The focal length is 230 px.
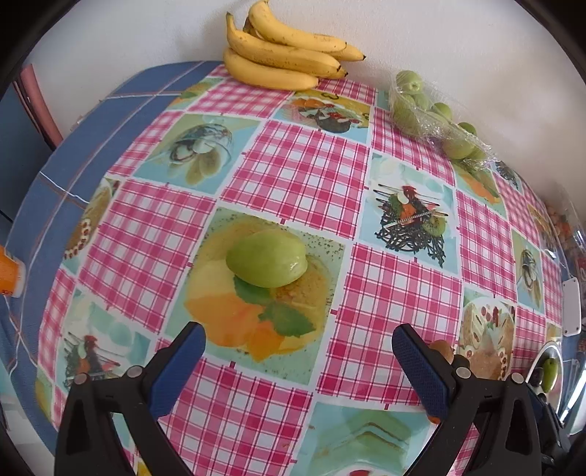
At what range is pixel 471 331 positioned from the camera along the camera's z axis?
163 mm

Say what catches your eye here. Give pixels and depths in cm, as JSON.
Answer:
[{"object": "large green fruit", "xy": [266, 258], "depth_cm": 13.6}]

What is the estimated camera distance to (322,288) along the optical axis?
0.166m

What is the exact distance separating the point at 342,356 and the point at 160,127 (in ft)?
1.066

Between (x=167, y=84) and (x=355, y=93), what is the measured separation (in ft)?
1.096

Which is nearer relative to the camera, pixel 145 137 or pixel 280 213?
pixel 280 213

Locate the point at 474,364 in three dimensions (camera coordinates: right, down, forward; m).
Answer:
(0.174, 0.105, 0.151)

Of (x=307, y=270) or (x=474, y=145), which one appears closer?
(x=307, y=270)

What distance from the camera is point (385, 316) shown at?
16.2 centimetres

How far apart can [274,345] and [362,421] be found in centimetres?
9.1

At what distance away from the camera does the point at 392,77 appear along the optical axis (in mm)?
225

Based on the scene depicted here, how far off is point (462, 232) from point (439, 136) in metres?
0.129

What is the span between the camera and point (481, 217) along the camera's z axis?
0.213m

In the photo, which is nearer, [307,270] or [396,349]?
[396,349]

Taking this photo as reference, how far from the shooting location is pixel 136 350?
0.432 ft

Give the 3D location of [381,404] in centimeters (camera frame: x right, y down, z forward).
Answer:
(6.5, 11.2, 13.7)

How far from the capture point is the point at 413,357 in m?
0.082

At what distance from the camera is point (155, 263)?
0.158 m
